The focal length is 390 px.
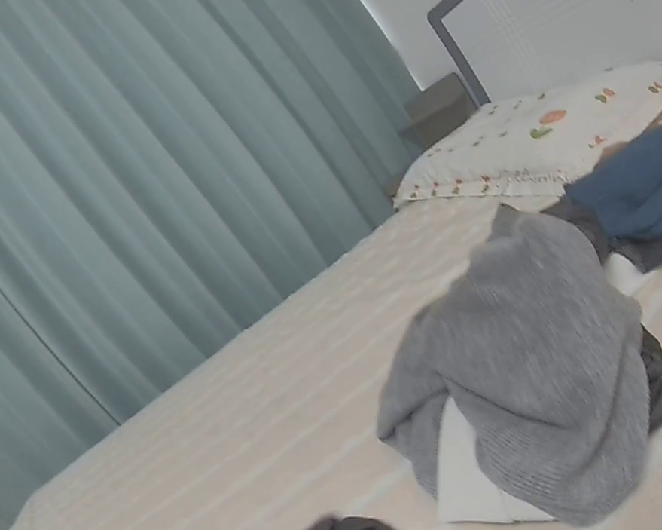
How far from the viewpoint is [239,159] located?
130.4cm

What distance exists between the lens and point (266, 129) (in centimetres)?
132.8

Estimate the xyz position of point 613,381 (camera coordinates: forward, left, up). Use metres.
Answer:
(0.179, -0.153, -0.056)

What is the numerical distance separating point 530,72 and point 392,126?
632mm

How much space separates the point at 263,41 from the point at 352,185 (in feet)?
2.030

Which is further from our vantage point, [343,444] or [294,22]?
[294,22]

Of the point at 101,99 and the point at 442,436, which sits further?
the point at 101,99

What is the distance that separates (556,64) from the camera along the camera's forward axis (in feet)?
2.905

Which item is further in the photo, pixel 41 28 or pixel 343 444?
pixel 41 28

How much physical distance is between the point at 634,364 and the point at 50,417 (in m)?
1.623

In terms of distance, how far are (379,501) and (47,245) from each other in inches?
53.06

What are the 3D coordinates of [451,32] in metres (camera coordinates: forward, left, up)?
(1.117, -0.375, 0.715)

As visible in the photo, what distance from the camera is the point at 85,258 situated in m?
1.174

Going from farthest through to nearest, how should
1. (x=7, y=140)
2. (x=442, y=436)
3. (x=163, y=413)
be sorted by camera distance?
(x=7, y=140), (x=163, y=413), (x=442, y=436)

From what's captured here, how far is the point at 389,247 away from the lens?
89.4 centimetres

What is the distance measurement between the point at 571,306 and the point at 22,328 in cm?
153.4

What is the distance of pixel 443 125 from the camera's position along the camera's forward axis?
1356mm

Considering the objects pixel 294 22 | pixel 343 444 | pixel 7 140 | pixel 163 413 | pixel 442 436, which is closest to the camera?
pixel 442 436

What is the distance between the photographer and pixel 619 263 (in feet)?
1.092

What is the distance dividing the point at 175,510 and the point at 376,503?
1.021 feet

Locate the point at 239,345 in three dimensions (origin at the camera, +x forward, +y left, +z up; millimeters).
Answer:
(957, 233, -203)

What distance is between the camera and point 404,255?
0.786 meters

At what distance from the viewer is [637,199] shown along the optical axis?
1.081ft
